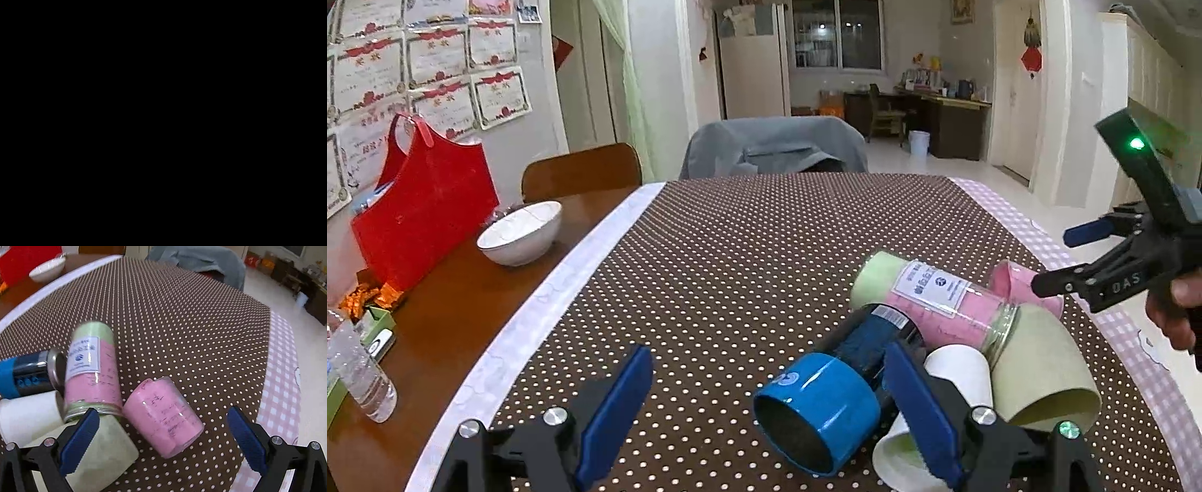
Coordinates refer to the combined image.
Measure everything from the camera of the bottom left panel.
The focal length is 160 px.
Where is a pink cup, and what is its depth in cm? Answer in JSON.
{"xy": [164, 417], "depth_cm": 13.3}
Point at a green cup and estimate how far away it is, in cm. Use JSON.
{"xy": [100, 465], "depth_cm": 10.1}
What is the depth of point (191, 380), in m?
0.221
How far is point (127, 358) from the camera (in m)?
0.236
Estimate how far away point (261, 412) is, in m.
0.196
